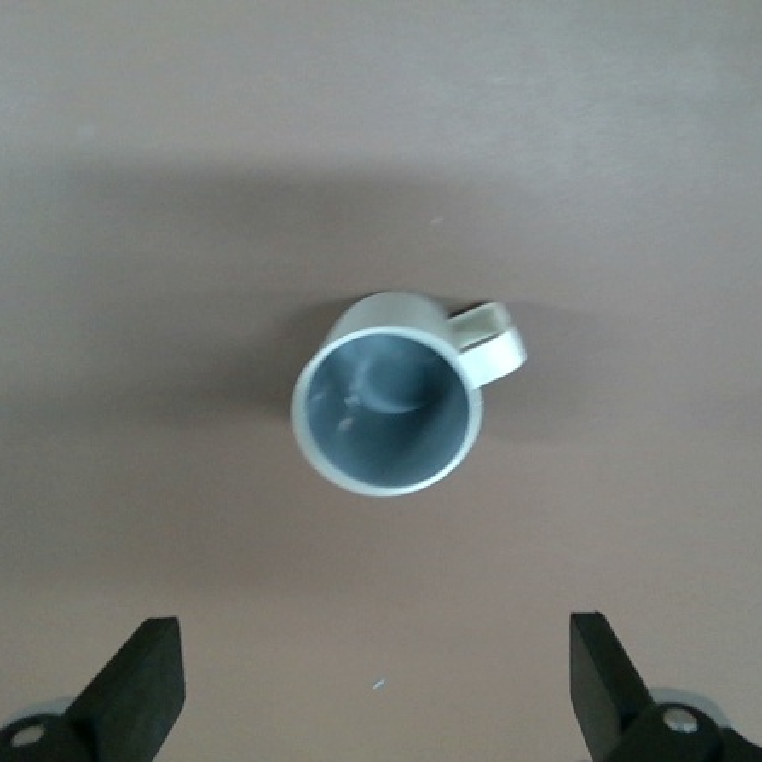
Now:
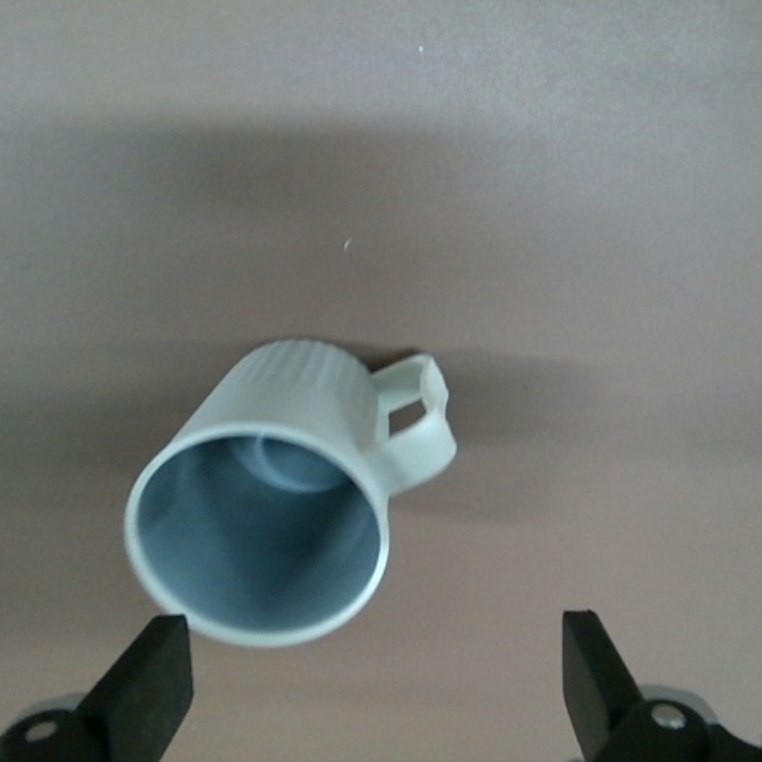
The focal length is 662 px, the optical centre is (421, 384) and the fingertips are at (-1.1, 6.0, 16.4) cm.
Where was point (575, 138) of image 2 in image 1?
[606, 146]
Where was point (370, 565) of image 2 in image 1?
[458, 443]
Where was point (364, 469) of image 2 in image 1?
[461, 365]
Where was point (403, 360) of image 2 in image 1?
[476, 307]
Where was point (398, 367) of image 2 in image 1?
[472, 312]
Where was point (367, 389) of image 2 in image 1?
[450, 327]
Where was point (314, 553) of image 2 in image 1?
[415, 440]
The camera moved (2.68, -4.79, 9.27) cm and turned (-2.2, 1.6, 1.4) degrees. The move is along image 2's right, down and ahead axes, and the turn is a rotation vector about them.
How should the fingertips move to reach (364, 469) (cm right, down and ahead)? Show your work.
In image 1: (461, 365)
Lens distortion: small
Corrected for the turn = (461, 365) rotated by (2.2, -1.6, -1.4) degrees = (442, 339)
Parallax in y = 339 − 469 = -130 px
Pixels from centre = 339 − 384 = -45 px
Depth = (focal length × move down − pixels from centre × move ahead) / parallax = (662 × (-4.79) − (-45) × 9.27) / (-130) = (-3170.98 − (-417.15)) / (-130) = -2753.83 / (-130) = 21.2 cm
Right of the camera = (x − centre x) × depth / focal length = (364 − 421) × 21.2 / 662 = -1.8 cm
Down from the camera = (y − centre y) × depth / focal length = (469 − 384) × 21.2 / 662 = 2.7 cm
From the fingertips = (right, down, depth) − fingertips = (-1.8, 2.7, 21.2) − (-1.1, 6.0, 16.4) = (-0.7, -3.3, 4.8) cm
Between the fingers? no
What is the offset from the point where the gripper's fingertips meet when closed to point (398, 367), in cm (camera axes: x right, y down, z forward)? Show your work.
In image 1: (472, 312)
Lens distortion: small
Corrected for the turn = (472, 312) rotated by (2.2, -1.6, -1.4) degrees = (452, 285)
Parallax in y = 285 − 367 = -82 px
Pixels from centre = 285 − 384 = -99 px
Depth = (focal length × move down − pixels from centre × move ahead) / parallax = (662 × (-4.79) − (-99) × 9.27) / (-82) = (-3170.98 − (-917.73)) / (-82) = -2253.25 / (-82) = 27.5 cm
Right of the camera = (x − centre x) × depth / focal length = (398 − 421) × 27.5 / 662 = -1.0 cm
Down from the camera = (y − centre y) × depth / focal length = (367 − 384) × 27.5 / 662 = -0.7 cm
From the fingertips = (right, down, depth) − fingertips = (-1.0, -0.7, 27.5) − (-1.1, 6.0, 16.4) = (0.1, -6.7, 11.1) cm
Between the fingers? no
